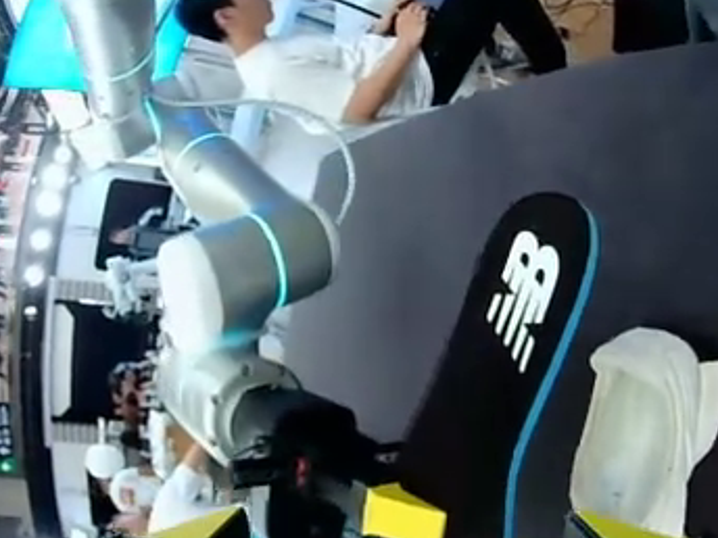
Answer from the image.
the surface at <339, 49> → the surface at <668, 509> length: 1279 mm
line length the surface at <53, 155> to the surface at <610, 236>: 7117 mm
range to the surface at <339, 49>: 1168 mm
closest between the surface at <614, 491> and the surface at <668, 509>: The surface at <668, 509>
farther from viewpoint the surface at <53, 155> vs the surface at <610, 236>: The surface at <53, 155>
